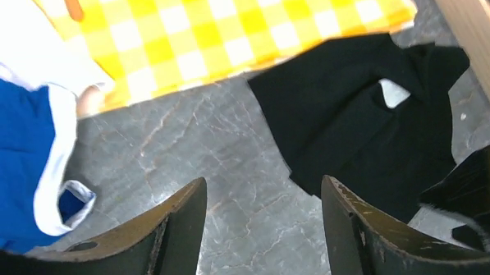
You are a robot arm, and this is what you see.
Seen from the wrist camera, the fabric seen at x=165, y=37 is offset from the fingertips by 9.9 centimeters to the left.
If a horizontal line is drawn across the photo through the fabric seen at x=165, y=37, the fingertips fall below it.
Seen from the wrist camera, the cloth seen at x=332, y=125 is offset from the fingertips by 7.0 centimeters to the right.
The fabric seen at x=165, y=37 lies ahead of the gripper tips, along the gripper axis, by 20.4 centimeters.
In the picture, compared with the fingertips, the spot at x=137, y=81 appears higher.
